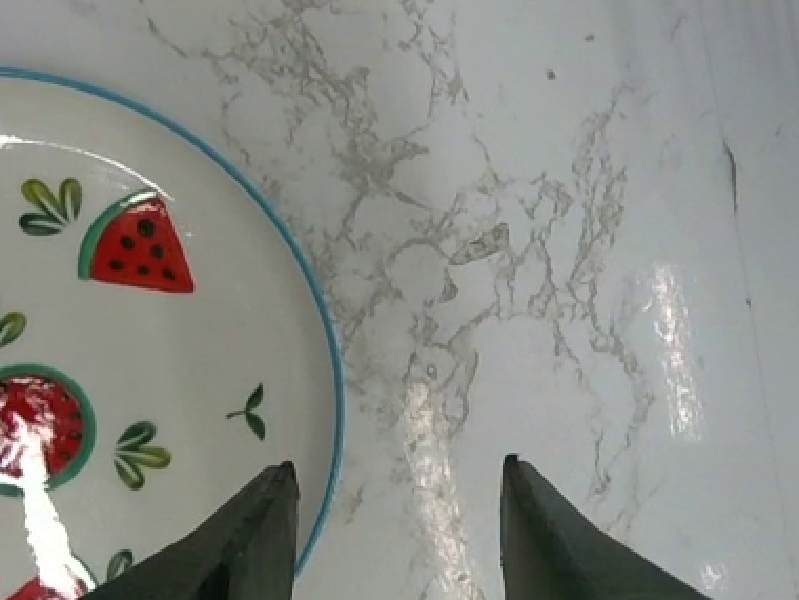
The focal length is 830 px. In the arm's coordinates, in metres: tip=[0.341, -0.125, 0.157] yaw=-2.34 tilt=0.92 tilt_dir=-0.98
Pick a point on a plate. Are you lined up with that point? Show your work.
Plate: at (26, 331)
Where the gripper would land if it went straight down: (291, 442)
Error right in the image ≈ -0.086 m
Error up in the image ≈ 0.037 m
Image right, in the arm's axes = (cos(yaw), sin(yaw)) = (cos(-2.34), sin(-2.34)) = (-0.696, -0.718)
Image up, in the arm's axes = (-sin(yaw), cos(yaw)) = (0.718, -0.696)
Move = error right × image right + error up × image up = -0.086 × (-0.696, -0.718) + 0.037 × (0.718, -0.696) = (0.086, 0.036) m
New position = tip + move = (0.341, -0.125) + (0.086, 0.036) = (0.427, -0.089) m
Length of the move = √(0.086² + 0.036²) = 0.093 m
Lined up (within 0.02 m)? 0.093 ≥ 0.02, so no
